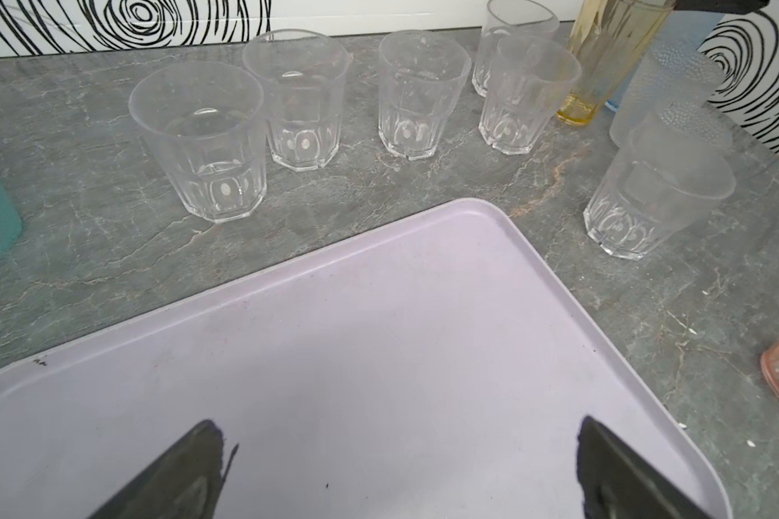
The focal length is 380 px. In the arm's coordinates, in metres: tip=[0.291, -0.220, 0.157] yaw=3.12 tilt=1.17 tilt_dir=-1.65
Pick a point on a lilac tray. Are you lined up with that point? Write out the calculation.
Lilac tray: at (391, 345)
Where the gripper would land if it went straight down: (356, 508)
Offset right in the image: about 0.018 m
Offset up in the image: about 0.087 m
Image right, in the arm's axes = (cos(yaw), sin(yaw)) = (cos(3.12), sin(3.12)) = (-1.000, 0.022)
Image up, in the arm's axes = (-sin(yaw), cos(yaw)) = (-0.022, -1.000)
Move = offset right * image right + offset up * image up = 0.018 * (-1.000, 0.022) + 0.087 * (-0.022, -1.000) = (-0.020, -0.087) m
New position = tip + move = (0.291, -0.220) + (-0.020, -0.087) = (0.271, -0.307) m
Length of the move = sqrt((-0.020)^2 + (-0.087)^2) = 0.089 m
Lined up (within 0.02 m)? 0.089 >= 0.02, so no
